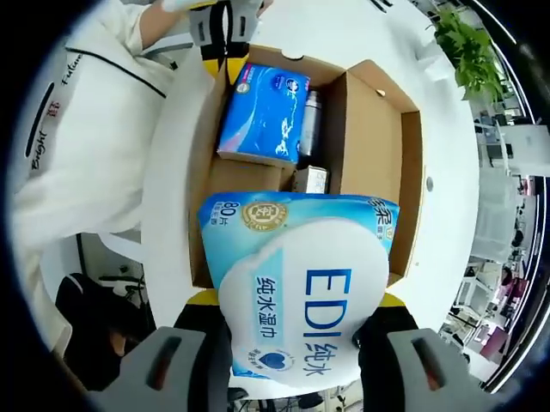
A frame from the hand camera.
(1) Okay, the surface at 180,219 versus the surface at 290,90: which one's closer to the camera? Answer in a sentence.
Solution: The surface at 290,90 is closer.
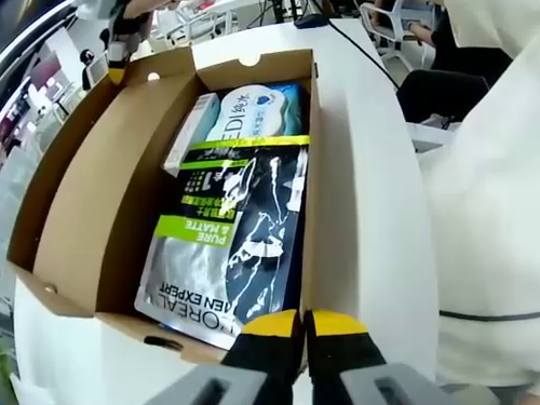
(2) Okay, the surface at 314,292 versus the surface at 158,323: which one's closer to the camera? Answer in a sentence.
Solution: The surface at 158,323 is closer.
